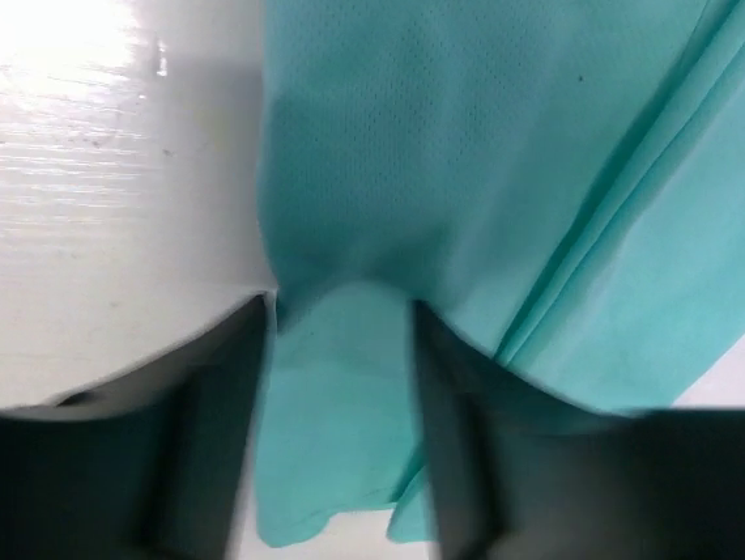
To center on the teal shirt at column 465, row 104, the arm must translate right.
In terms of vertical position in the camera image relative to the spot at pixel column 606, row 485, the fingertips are further up.
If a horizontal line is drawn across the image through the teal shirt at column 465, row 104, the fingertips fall below it.
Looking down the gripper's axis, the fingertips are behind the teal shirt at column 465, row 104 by 3 cm.
